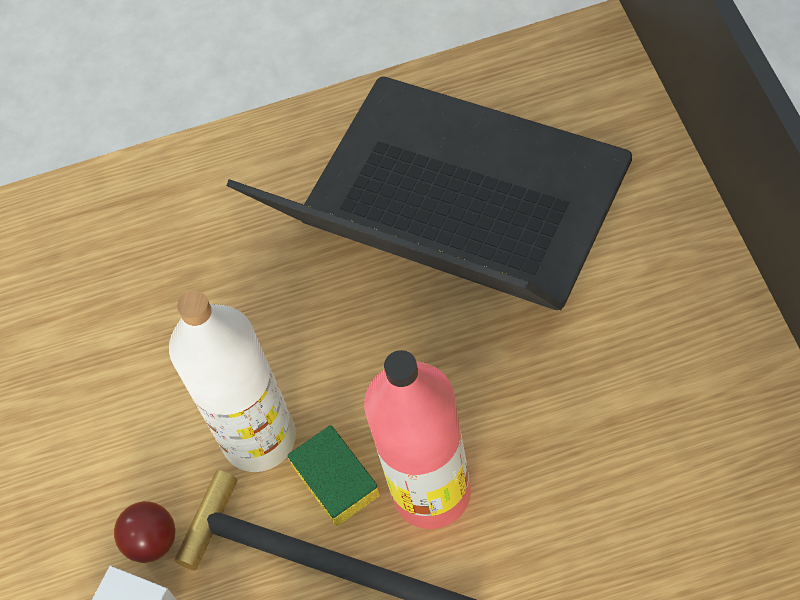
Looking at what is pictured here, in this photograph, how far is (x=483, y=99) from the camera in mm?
1766

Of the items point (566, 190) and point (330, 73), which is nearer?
point (566, 190)

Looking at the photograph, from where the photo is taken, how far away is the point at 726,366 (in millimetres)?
1538

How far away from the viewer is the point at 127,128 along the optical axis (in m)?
2.794

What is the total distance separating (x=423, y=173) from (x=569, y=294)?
0.823 ft

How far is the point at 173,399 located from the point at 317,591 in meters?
0.300

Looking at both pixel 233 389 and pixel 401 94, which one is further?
pixel 401 94

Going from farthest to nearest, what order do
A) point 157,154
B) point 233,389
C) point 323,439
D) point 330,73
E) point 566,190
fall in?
point 330,73
point 157,154
point 566,190
point 323,439
point 233,389

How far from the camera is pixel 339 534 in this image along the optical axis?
1490 mm

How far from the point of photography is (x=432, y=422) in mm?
1275

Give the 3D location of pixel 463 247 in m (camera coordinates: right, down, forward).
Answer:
(0.077, -0.064, 1.642)

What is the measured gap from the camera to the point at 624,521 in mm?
1460

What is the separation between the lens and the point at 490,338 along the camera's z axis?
1.590 meters

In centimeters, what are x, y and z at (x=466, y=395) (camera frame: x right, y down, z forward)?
(7.7, 11.0, 155.6)

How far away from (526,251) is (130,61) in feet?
4.990

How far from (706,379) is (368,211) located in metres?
0.462

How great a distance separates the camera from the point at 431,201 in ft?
5.511
